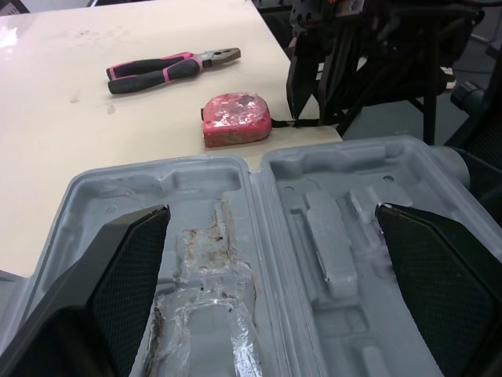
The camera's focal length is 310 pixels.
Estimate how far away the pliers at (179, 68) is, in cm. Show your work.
True size ≈ 14.4 cm
Endpoints: (111, 80), (237, 58)
Size in pixels = sqrt((237 - 111)^2 + (80 - 58)^2) = 128 px
Distance from the camera = focal length * true size / size in pixels = 310 * 14.4 / 128 = 34.9 cm
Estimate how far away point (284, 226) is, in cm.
17.9
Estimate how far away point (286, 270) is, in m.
0.163
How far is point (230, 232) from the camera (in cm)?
18.7
